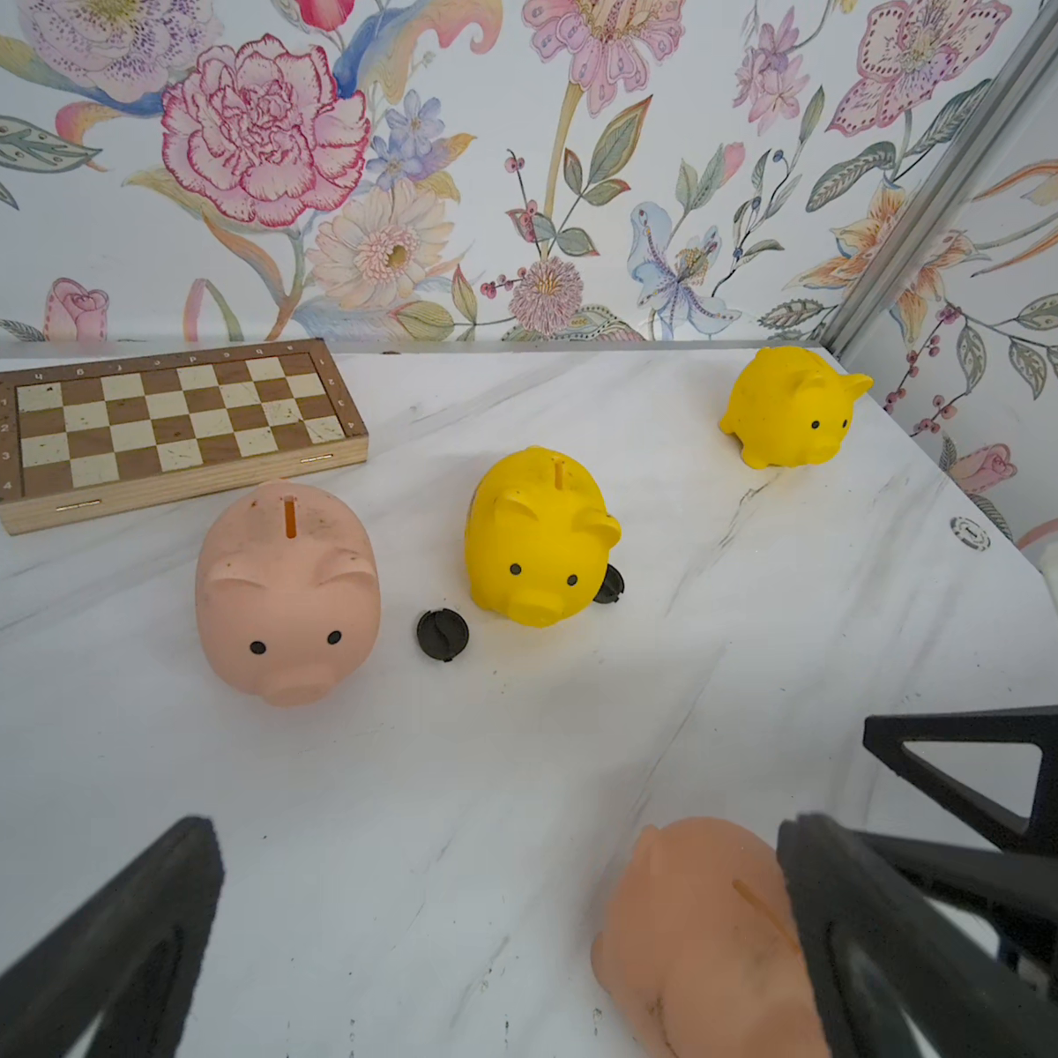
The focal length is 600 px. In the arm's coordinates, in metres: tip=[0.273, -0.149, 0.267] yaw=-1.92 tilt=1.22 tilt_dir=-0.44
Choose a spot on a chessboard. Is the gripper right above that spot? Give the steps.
Chessboard: pixel (172, 427)
Spot straight below the gripper: (386, 1014)
Gap right in the image ≈ -0.195 m
Gap up in the image ≈ 0.307 m
Image right, in the arm's axes = (cos(yaw), sin(yaw)) = (cos(-1.92), sin(-1.92)) = (-0.342, -0.940)
Image up, in the arm's axes = (-sin(yaw), cos(yaw)) = (0.940, -0.342)
Move = gap right * image right + gap up * image up = -0.195 * (-0.342, -0.940) + 0.307 * (0.940, -0.342) = (0.355, 0.078) m
Target = tip + move = (0.273, -0.149) + (0.355, 0.078) = (0.628, -0.071) m
Length of the move = sqrt(0.355^2 + 0.078^2) = 0.363 m
Lined up (within 0.02 m)? 0.363 >= 0.02, so no
